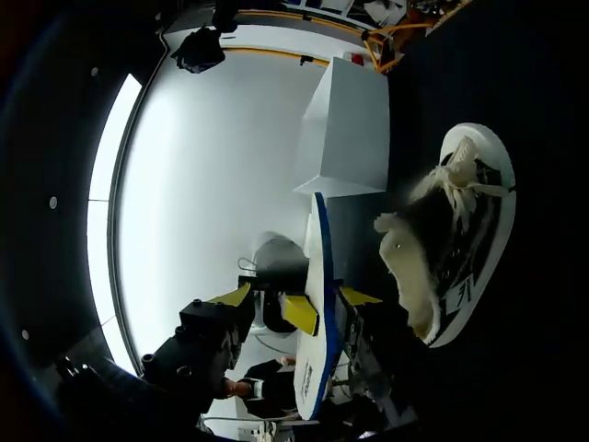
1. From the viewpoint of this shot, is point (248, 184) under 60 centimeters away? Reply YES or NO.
NO
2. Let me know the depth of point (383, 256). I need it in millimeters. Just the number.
182
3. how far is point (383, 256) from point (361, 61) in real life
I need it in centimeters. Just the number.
216.2
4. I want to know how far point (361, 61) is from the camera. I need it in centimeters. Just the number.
143.2
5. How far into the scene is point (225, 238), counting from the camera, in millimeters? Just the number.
1479
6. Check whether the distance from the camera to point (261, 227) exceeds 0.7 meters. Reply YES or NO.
YES
